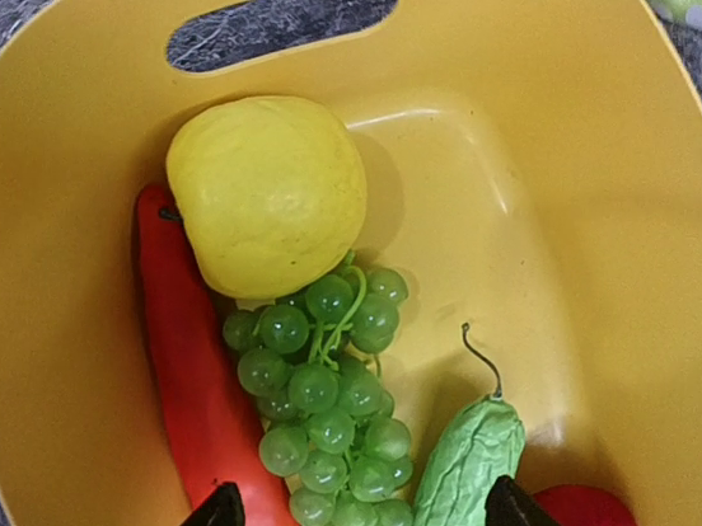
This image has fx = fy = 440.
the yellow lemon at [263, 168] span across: 6.3 cm
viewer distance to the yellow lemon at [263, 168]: 12.8 cm
